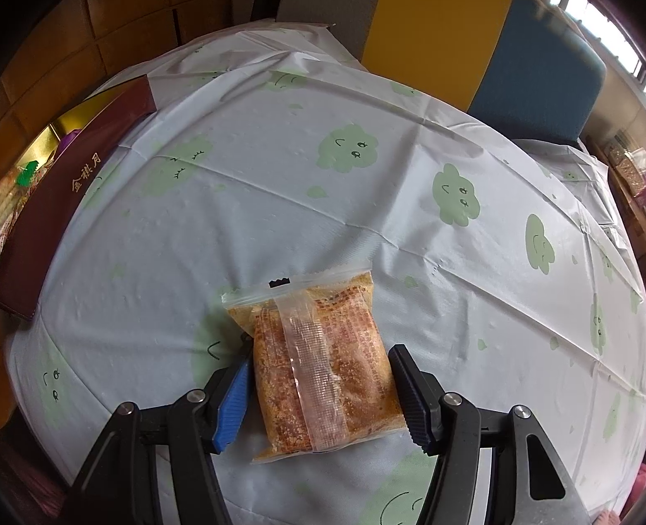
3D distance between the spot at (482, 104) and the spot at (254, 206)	81 cm.
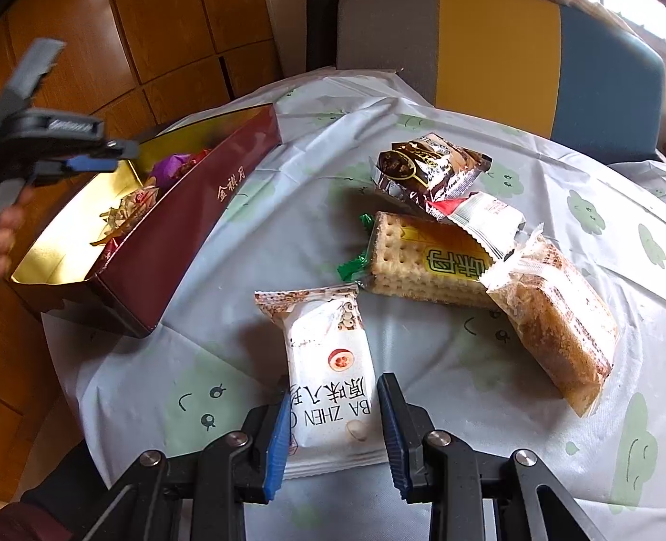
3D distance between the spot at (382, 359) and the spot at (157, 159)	43 cm.
